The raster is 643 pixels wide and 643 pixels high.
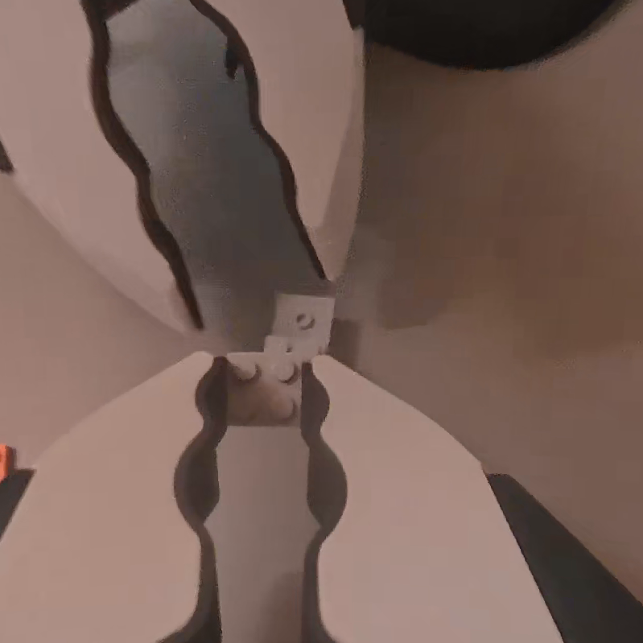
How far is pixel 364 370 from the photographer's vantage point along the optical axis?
188mm

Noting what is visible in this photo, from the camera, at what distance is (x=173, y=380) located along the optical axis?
0.11 m

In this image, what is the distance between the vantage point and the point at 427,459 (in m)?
0.10

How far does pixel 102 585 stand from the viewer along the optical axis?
70mm

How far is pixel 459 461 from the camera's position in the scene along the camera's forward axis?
97 mm

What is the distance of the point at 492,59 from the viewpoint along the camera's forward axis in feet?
0.76

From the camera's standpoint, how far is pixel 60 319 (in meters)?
0.20

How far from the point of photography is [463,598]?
0.07 m

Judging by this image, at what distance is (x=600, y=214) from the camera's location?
0.21m
